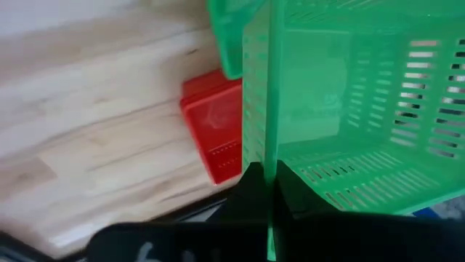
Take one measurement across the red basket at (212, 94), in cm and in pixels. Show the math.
Real size ≈ 14.8 cm
Edges: (211, 73), (211, 177)
Size in pixels = 177 − 73 = 104 px
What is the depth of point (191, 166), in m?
0.420
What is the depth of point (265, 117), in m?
0.089
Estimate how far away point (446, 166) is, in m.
0.209
